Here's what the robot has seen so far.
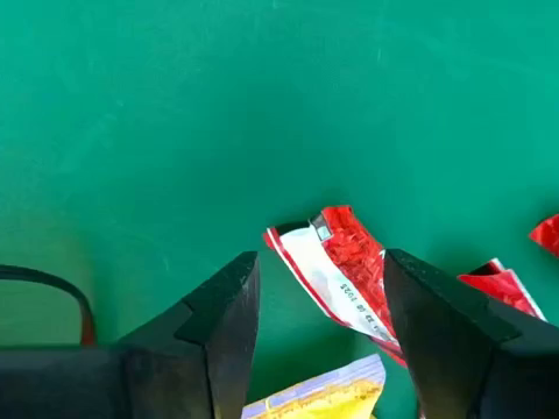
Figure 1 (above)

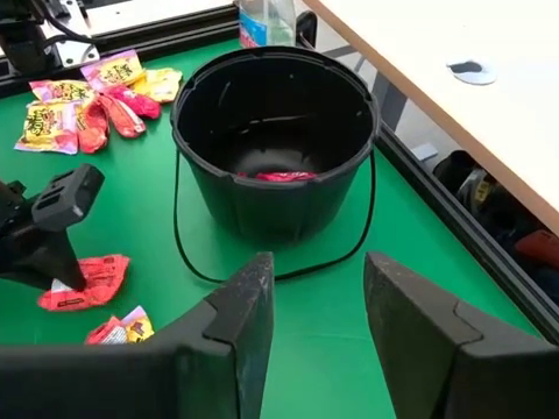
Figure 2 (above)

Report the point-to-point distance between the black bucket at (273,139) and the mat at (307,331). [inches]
The black bucket at (273,139) and the mat at (307,331) are 9 inches apart.
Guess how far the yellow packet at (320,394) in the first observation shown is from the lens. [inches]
The distance from the camera to the yellow packet at (320,394) in the first observation shown is 5 inches.
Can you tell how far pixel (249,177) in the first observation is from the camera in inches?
The camera sees pixel (249,177) in the first observation at a depth of 5 inches.
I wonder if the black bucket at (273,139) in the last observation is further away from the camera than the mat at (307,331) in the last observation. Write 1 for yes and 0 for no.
1
